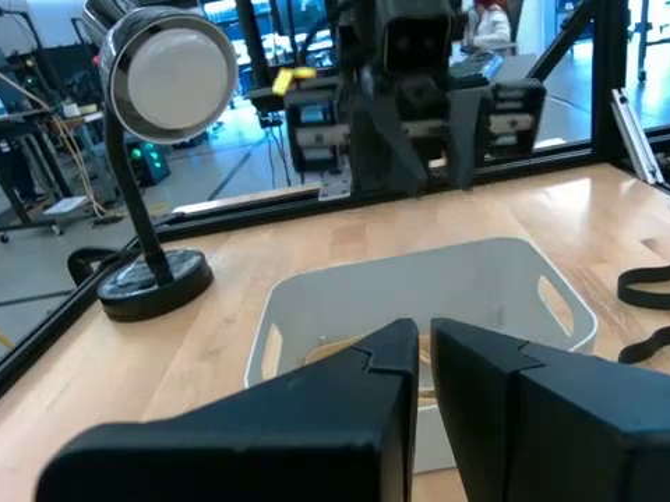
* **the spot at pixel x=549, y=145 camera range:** 71.7 cm
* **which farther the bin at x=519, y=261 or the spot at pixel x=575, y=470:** the bin at x=519, y=261
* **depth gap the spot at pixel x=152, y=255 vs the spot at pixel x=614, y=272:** 18.3 cm
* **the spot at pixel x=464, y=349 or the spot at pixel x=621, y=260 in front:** the spot at pixel x=464, y=349
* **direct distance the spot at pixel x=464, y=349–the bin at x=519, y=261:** 27.3 cm
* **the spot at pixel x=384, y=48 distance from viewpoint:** 30.7 cm
